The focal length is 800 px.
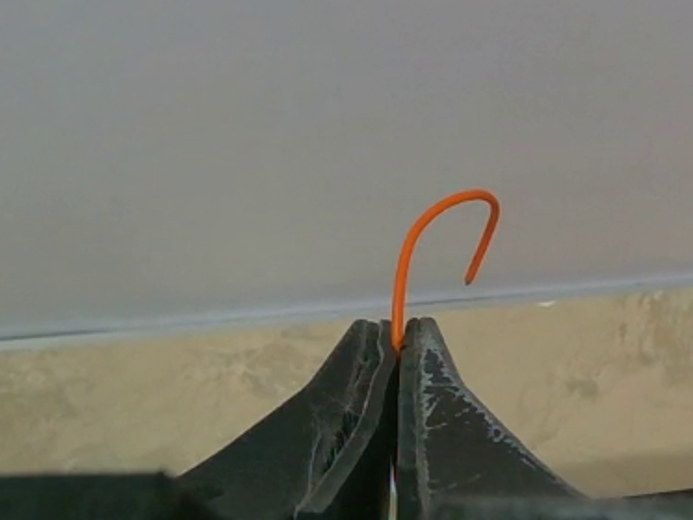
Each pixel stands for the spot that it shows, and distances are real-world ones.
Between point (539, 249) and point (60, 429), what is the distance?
1.042 feet

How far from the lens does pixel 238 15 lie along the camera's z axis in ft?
1.112

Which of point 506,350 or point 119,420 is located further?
point 506,350

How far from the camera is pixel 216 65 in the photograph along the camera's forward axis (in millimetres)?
361

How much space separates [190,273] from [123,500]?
472 millimetres

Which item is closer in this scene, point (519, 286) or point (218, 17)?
point (218, 17)

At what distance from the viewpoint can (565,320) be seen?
56.8 centimetres

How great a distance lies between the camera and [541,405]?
0.528 meters

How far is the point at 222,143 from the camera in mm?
405

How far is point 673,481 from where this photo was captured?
1.656ft

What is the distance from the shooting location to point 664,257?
1.874 ft

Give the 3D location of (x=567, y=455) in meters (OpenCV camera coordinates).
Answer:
(0.143, 0.126, 0.509)

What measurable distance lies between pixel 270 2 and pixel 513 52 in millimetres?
121

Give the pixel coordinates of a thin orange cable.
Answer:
[459,199]

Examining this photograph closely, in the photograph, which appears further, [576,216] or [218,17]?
[576,216]

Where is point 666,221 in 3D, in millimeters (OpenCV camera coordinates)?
(221, -26, 530)

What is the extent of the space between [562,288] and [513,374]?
0.085 m

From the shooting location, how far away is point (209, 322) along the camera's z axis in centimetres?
54.1
